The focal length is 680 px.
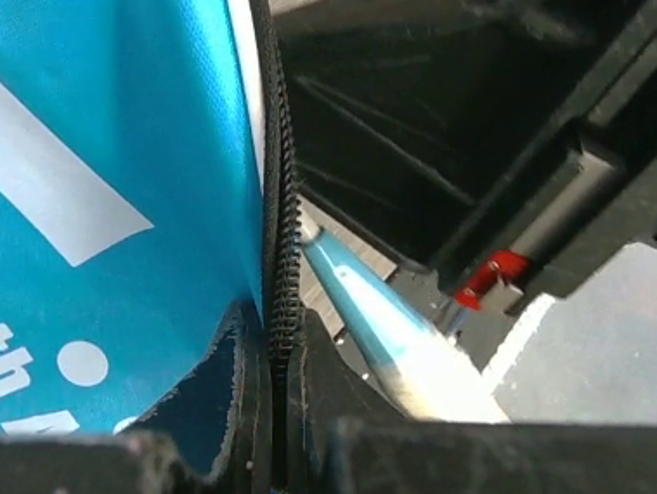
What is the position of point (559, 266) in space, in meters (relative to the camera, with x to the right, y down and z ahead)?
(0.049, 0.004, 0.147)

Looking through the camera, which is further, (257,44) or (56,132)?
(56,132)

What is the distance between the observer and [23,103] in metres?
0.137

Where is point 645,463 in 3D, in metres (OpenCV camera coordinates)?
(0.016, 0.011, 0.034)

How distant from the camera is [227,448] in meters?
0.070

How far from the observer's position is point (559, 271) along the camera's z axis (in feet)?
0.486

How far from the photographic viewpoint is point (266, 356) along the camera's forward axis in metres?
0.109

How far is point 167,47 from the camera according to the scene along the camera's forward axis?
0.116 m

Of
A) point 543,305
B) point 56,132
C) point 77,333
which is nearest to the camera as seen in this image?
point 56,132

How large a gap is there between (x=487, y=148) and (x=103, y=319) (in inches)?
3.74

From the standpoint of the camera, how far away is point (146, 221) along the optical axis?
14.3cm

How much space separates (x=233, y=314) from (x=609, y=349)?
526mm

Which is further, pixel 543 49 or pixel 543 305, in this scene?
pixel 543 305

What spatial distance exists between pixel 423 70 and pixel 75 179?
3.03 inches

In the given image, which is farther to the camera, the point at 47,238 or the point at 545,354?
the point at 545,354

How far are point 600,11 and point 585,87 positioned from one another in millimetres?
14

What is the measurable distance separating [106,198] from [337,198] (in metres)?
0.054

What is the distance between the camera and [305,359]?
0.106 meters

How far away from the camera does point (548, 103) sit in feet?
0.433

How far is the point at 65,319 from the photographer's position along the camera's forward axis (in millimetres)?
158

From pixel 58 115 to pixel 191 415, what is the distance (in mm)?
81

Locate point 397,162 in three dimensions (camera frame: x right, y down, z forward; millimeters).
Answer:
(15, -19, 154)

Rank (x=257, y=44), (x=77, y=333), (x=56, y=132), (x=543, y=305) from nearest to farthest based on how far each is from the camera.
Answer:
(x=257, y=44) → (x=56, y=132) → (x=77, y=333) → (x=543, y=305)
